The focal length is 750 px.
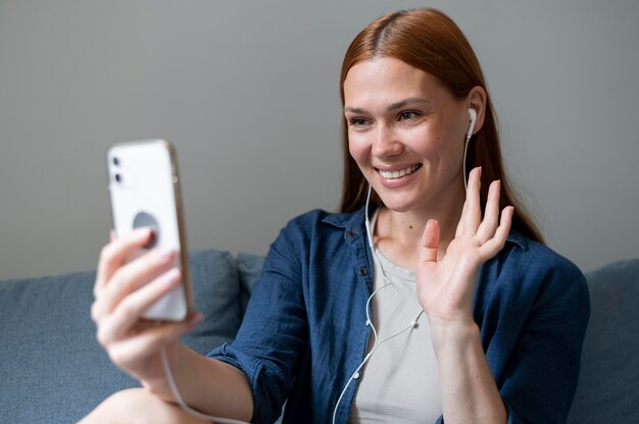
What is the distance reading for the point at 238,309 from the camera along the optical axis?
1.59 m

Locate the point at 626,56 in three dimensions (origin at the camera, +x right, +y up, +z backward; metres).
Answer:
(0.78, 0.39, -1.89)

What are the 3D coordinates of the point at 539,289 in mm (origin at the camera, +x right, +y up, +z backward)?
(373, -132, -1267)

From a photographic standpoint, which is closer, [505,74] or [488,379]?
[488,379]

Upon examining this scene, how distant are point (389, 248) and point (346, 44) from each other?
2.12ft

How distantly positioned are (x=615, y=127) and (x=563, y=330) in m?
0.87

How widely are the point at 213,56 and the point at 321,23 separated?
0.27m

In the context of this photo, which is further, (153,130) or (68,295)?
(153,130)

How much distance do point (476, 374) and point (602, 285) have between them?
0.59 m

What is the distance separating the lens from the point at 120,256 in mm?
828

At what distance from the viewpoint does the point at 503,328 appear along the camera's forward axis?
1225mm

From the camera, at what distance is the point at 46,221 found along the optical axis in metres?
1.73

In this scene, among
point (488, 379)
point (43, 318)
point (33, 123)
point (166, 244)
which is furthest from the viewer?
point (33, 123)

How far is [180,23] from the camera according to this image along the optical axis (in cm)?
174

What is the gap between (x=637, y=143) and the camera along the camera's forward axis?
192 cm

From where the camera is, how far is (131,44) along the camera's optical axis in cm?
172

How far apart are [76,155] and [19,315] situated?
1.47ft

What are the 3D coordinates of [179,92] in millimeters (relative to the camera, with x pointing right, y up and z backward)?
(-331, 283, -1759)

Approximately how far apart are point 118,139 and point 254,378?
787 millimetres

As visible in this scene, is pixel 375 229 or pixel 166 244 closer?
pixel 166 244

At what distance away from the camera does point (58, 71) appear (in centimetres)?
170

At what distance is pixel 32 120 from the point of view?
5.58 ft

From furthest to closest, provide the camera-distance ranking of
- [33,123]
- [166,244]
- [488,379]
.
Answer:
1. [33,123]
2. [488,379]
3. [166,244]
